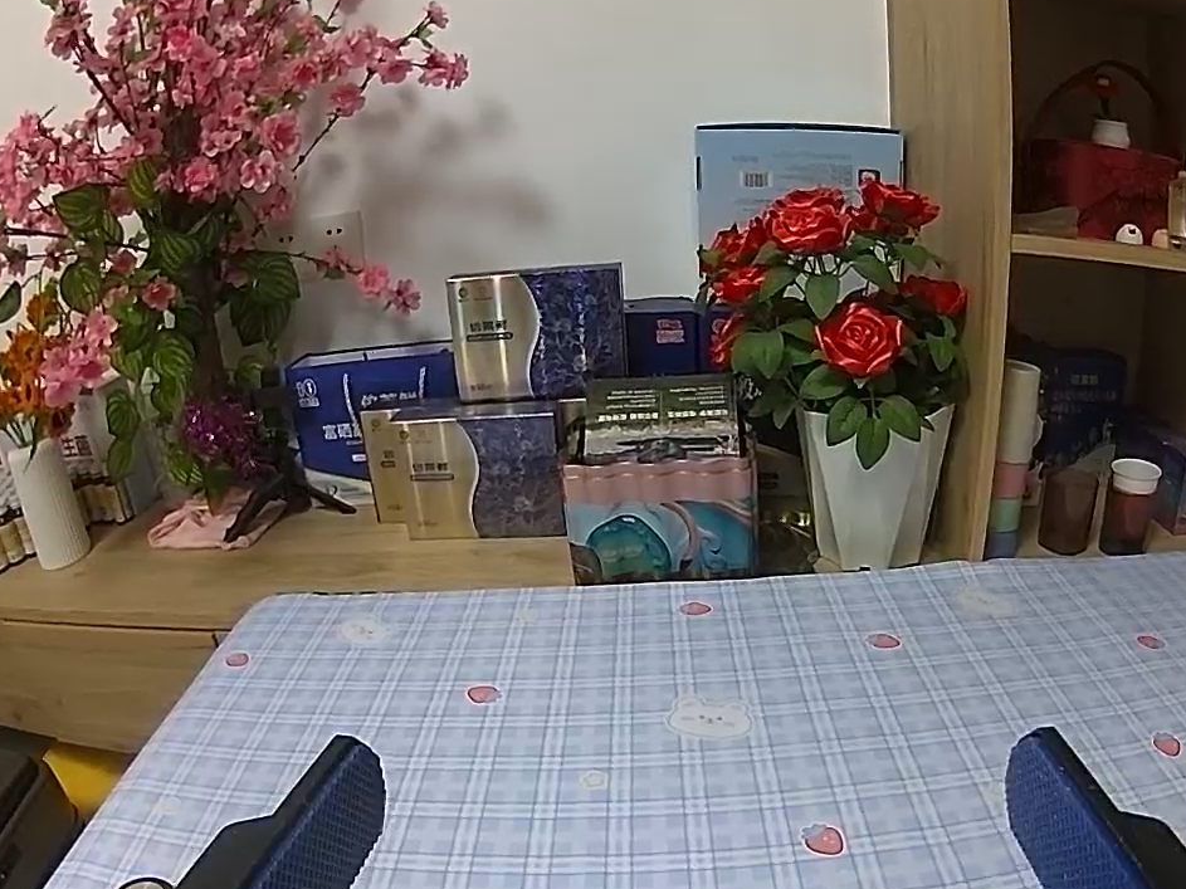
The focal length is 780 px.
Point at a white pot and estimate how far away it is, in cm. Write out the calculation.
Position in the image: (872, 516)
Edges: (812, 492), (936, 486)
Size in pixels = sqrt((936 - 812)^2 + (492 - 486)^2) = 124 px
Physical size: about 13.7 cm
Distance = focal length * physical size / size in pixels = 780 * 13.7 / 124 = 86.2 cm
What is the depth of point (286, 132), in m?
0.574
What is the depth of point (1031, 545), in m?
0.900
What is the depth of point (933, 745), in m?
0.542
